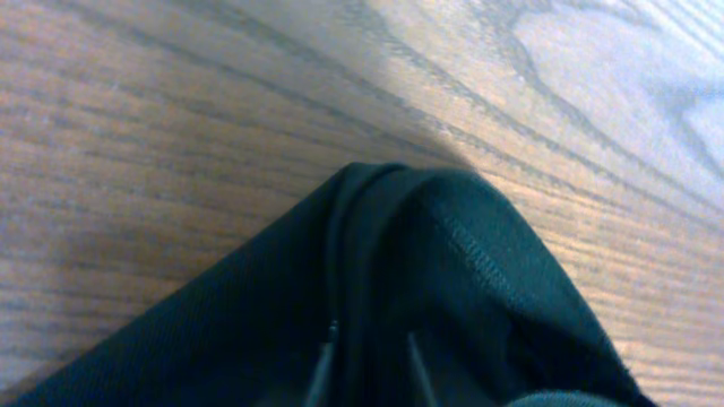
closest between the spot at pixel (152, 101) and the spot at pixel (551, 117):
the spot at pixel (152, 101)
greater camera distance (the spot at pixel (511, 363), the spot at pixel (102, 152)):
the spot at pixel (511, 363)
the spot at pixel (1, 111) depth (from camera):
3.2 in
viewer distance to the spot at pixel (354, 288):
4.3 in
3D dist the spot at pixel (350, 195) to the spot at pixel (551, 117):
3.7 in
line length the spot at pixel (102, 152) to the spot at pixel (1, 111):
0.8 in
